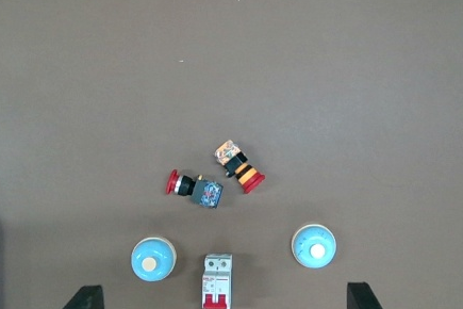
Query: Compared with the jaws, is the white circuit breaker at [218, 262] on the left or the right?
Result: left
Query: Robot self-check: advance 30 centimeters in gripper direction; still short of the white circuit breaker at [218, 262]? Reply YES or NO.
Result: YES
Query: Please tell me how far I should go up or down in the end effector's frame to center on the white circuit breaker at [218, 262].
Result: 15.4 centimeters down
